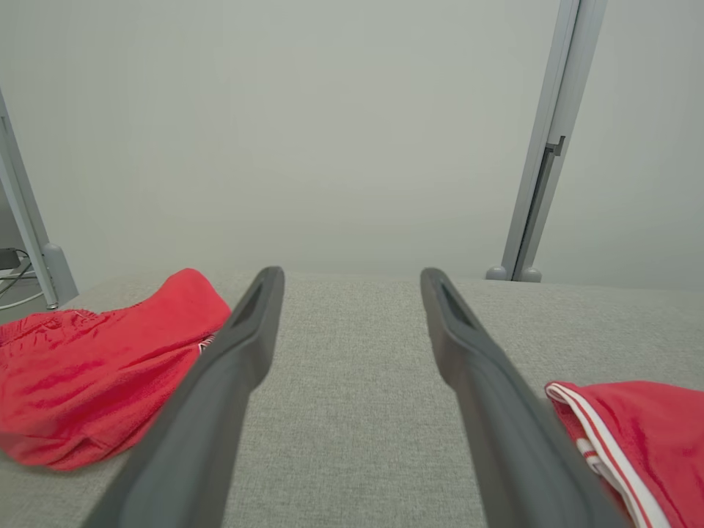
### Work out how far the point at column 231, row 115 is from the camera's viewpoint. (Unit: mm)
640

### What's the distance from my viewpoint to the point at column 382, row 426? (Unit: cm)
24.9

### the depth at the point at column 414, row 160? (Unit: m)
0.649

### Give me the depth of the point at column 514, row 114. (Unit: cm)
59.6

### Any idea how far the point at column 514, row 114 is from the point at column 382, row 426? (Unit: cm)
56.6

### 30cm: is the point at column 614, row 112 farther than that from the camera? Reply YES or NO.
YES.

